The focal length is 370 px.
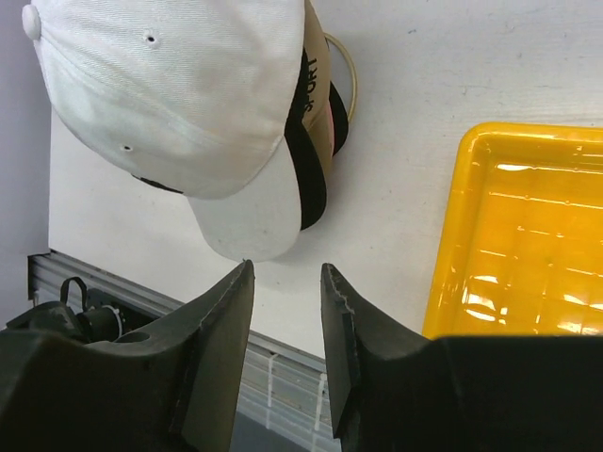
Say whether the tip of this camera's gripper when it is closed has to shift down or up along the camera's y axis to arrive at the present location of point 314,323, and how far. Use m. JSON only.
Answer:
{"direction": "down", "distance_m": 0.087}

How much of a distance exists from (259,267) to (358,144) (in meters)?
0.189

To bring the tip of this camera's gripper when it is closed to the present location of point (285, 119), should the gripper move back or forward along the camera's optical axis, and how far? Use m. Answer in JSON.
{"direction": "forward", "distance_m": 0.091}

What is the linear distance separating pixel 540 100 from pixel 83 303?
72.8 centimetres

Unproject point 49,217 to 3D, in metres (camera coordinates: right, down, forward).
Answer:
(-0.515, -0.028, 0.744)

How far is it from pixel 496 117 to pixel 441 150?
50mm

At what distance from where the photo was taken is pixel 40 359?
3.4cm

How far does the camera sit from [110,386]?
0.046 meters

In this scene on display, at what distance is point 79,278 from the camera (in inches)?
24.75

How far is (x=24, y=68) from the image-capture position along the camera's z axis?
0.700 metres

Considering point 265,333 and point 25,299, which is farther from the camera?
point 25,299

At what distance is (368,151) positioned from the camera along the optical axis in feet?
1.214

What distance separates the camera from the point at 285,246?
32.4 centimetres

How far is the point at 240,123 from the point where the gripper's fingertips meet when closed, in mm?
117

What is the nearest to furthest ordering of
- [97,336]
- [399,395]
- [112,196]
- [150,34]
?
1. [399,395]
2. [150,34]
3. [97,336]
4. [112,196]

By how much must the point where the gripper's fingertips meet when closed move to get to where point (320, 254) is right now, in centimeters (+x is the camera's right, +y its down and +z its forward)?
(2.7, 0.9, 25.7)

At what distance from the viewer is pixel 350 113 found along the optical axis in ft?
1.235

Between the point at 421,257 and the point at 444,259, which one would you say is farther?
the point at 421,257

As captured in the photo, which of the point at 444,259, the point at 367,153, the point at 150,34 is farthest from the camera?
the point at 367,153

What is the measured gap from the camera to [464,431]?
2.9 cm

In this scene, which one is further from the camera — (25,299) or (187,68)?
(25,299)

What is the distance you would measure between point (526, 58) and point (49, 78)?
1.116 ft

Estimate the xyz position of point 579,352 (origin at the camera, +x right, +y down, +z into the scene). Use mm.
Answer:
(25, 11, 33)

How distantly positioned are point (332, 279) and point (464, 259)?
235 mm

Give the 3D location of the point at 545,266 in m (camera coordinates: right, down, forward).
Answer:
(0.196, 0.028, 0.295)

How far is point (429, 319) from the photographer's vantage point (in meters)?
0.310

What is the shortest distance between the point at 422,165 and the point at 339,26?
0.170 meters
